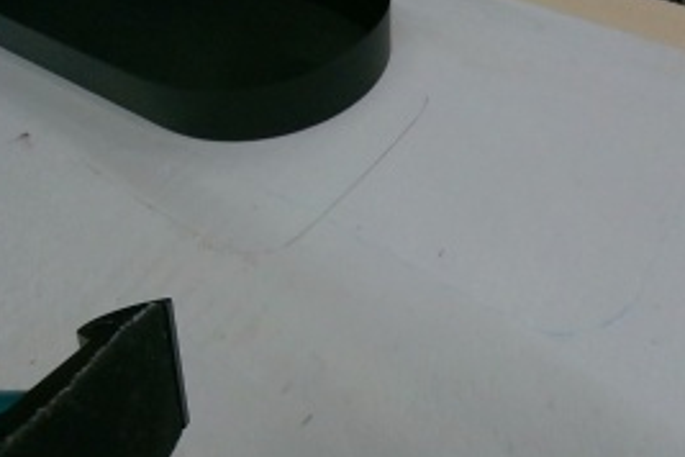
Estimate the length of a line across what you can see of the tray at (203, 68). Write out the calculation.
Real size ≈ 19.7 cm
Edge pixels: (39, 65), (386, 65)
Size in pixels = 386 - 39 = 347 px
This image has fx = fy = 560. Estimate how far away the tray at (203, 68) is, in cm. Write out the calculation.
Depth = focal length * real size / size in pixels = 560 * 19.7 / 347 = 31.8 cm
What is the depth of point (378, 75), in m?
0.29
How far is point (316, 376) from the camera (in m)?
0.20
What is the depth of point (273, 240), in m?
0.24
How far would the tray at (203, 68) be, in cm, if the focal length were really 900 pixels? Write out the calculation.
Depth = focal length * real size / size in pixels = 900 * 19.7 / 347 = 51.1 cm
